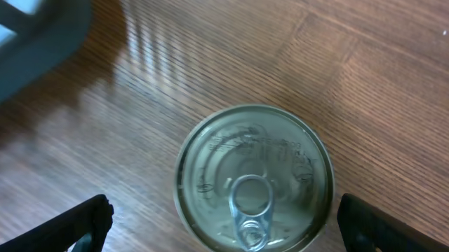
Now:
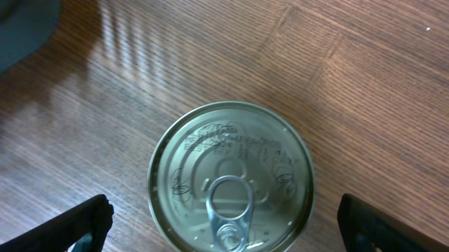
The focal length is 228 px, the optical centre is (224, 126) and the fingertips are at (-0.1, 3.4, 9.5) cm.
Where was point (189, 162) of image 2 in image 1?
[213, 161]
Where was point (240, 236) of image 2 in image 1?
[262, 233]
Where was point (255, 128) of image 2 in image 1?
[276, 130]
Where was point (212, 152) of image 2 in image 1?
[234, 152]
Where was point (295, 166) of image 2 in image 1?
[314, 167]
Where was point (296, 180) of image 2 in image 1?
[315, 179]
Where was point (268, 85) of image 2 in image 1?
[285, 88]
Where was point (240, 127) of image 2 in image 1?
[262, 129]
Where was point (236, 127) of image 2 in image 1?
[257, 129]
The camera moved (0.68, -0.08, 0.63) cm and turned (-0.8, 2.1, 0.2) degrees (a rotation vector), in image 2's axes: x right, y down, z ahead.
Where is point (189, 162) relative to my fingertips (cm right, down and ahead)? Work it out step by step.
Match in image 1: (213, 161)
Lens distortion: small
Without the rotation = (213, 161) rotated by (0.8, -2.1, -0.2) degrees = (205, 158)
Shift in x = 205 - 189 = 16 px
Pixels from centre = 205 - 224 = -19 px
Depth = (focal length * move right - pixels from centre * move ahead) / shift = (228 * 0.68 - (-19) * 0.63) / 16 = (155.04 - (-11.97)) / 16 = 167.01 / 16 = 10.4 cm
Right of the camera = (x - centre x) * depth / focal length = (189 - 224) * 10.4 / 228 = -1.6 cm
Down from the camera = (y - centre y) * depth / focal length = (162 - 126) * 10.4 / 228 = 1.6 cm
Offset = (right, down, depth) - fingertips = (-1.6, 1.6, 10.4) - (-0.1, 3.4, 9.5) = (-1.5, -1.8, 0.9) cm
Between the fingers? no
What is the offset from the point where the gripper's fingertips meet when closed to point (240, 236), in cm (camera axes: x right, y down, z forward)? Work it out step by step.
Match in image 1: (262, 233)
Lens distortion: small
Without the rotation = (262, 233) rotated by (0.8, -2.1, -0.2) degrees = (254, 228)
Shift in x = 254 - 240 = 14 px
Pixels from centre = 254 - 224 = 30 px
Depth = (focal length * move right - pixels from centre * move ahead) / shift = (228 * 0.68 - 30 * 0.63) / 14 = (155.04 - 18.9) / 14 = 136.14 / 14 = 9.7 cm
Right of the camera = (x - centre x) * depth / focal length = (240 - 224) * 9.7 / 228 = 0.7 cm
Down from the camera = (y - centre y) * depth / focal length = (236 - 126) * 9.7 / 228 = 4.7 cm
Offset = (right, down, depth) - fingertips = (0.7, 4.7, 9.7) - (-0.1, 3.4, 9.5) = (0.8, 1.3, 0.2) cm
Between the fingers? maybe
